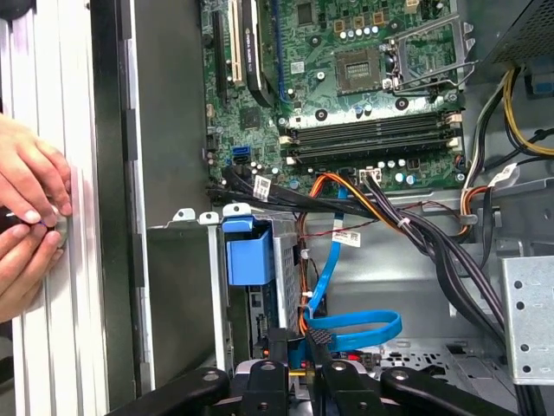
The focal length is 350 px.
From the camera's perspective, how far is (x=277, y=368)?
11.4 cm

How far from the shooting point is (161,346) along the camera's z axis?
0.238m

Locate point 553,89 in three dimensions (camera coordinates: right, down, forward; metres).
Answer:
(0.245, -0.108, 0.299)

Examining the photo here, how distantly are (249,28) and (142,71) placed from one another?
105 mm

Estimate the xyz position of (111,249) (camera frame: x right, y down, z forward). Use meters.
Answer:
(-0.097, 0.022, 0.203)

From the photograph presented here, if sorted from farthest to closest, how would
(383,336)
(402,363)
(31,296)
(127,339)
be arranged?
(31,296) → (402,363) → (127,339) → (383,336)

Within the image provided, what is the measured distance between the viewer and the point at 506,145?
0.305m

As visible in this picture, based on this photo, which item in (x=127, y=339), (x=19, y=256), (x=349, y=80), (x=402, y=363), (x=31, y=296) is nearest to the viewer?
(x=127, y=339)

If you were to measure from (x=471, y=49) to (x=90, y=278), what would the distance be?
1.510ft

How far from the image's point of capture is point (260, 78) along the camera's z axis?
0.923 feet

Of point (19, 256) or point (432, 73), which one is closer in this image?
point (432, 73)

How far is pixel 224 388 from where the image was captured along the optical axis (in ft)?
0.340

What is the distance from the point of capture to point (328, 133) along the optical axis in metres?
0.327

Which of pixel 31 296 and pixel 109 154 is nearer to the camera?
pixel 109 154

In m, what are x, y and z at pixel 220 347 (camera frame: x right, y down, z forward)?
(-0.033, 0.082, 0.206)

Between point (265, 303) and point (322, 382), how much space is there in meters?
0.093

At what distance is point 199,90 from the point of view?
0.350 m

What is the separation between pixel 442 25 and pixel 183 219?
278 mm

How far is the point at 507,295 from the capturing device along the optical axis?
16.6cm

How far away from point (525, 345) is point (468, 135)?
0.207 metres

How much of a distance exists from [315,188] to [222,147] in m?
0.117

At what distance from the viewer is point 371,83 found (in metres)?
0.324

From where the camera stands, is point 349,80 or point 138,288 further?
point 349,80
